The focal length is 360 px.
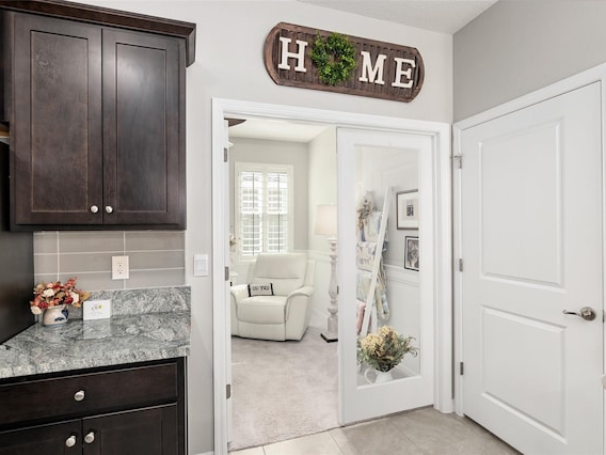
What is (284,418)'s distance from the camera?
2.53 meters

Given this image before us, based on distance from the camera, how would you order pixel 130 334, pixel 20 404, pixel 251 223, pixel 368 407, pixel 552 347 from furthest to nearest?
pixel 251 223, pixel 368 407, pixel 552 347, pixel 130 334, pixel 20 404

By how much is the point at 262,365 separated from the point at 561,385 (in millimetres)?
2393

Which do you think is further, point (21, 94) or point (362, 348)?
point (362, 348)

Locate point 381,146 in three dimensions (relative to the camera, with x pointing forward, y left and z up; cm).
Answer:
(253, -55, 56)

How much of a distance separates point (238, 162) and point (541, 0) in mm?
4099

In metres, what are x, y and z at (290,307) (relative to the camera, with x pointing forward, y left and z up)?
(4.16, 0.14, -0.91)

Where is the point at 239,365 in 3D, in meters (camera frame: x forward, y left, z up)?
(3.48, 0.60, -1.32)

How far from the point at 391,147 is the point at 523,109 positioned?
81 cm

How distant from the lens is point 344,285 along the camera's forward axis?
2.47 meters

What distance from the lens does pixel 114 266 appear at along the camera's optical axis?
1912 millimetres

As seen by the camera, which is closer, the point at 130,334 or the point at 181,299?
the point at 130,334

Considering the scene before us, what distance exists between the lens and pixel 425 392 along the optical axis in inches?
104

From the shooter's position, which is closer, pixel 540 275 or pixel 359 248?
pixel 540 275

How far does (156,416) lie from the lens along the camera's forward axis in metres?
1.44

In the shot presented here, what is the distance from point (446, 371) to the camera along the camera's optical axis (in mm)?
2608

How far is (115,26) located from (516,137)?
2175 mm

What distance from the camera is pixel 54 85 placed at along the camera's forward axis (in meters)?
1.55

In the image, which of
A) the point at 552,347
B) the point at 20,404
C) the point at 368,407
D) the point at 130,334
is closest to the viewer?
the point at 20,404

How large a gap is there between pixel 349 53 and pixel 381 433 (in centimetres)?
242

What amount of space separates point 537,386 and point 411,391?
2.75 ft

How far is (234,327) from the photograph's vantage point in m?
4.31

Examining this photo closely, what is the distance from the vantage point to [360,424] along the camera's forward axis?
246 cm
